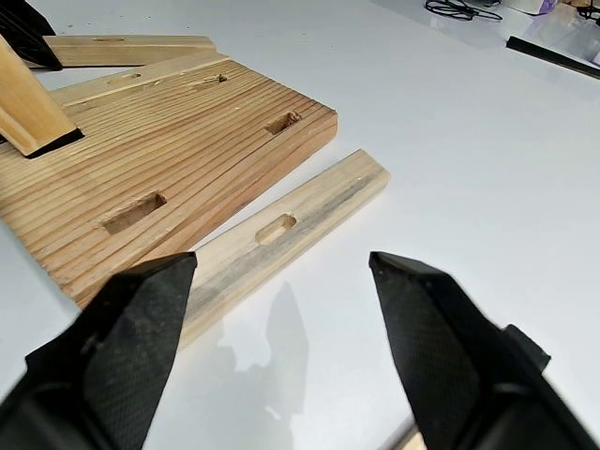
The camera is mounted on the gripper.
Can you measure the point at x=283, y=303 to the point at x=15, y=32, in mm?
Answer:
They're about 344 millimeters apart.
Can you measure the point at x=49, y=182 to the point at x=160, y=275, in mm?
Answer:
They're about 139 millimeters apart.
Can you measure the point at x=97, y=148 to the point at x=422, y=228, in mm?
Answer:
They're about 224 millimeters apart.
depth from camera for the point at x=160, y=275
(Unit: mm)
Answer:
That's 77 millimeters.
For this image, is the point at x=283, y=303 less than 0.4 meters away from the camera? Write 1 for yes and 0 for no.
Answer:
1
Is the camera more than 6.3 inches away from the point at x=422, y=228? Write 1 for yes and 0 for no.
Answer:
1
